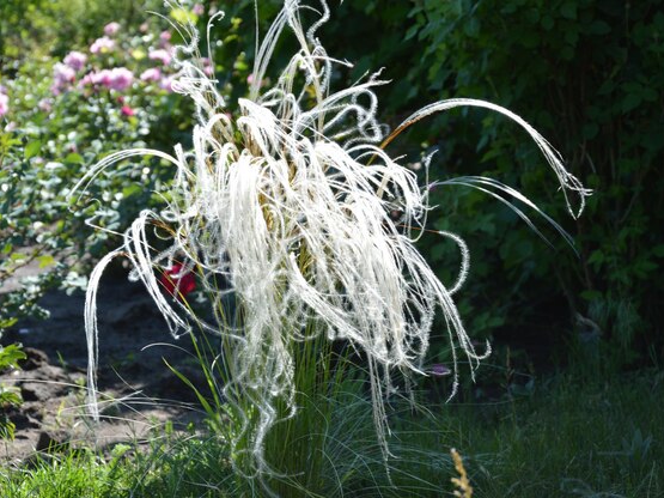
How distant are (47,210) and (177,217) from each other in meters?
1.62

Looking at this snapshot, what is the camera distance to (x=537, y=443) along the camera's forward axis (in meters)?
2.89

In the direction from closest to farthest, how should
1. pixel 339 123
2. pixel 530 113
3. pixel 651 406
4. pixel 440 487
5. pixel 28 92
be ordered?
pixel 440 487, pixel 651 406, pixel 530 113, pixel 339 123, pixel 28 92

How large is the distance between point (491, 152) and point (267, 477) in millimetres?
1850

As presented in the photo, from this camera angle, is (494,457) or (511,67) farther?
(511,67)

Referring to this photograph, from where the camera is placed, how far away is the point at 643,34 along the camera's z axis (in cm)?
360

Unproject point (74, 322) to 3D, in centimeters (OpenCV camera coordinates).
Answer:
(-108, 31, 433)

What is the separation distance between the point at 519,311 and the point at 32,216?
78.7 inches

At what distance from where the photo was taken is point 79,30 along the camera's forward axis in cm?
1052

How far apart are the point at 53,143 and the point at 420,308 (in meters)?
2.68

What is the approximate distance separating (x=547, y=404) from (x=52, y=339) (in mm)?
1951

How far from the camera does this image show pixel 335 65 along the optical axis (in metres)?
4.75

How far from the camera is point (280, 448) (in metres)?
2.38

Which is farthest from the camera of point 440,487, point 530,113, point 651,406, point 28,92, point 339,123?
point 28,92

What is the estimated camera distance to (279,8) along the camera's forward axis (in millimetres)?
4505

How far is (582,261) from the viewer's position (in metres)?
3.91

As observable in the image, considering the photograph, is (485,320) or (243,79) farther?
(243,79)

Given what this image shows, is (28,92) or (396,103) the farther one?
(28,92)

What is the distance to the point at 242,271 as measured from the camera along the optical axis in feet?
6.71

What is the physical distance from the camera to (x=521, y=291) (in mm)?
4341

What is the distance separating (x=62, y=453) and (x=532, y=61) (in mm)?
2069

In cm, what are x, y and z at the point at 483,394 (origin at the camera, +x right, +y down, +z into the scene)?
(52, 50, 356)

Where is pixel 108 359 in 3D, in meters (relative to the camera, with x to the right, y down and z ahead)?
(-0.85, 0.42, 3.91)
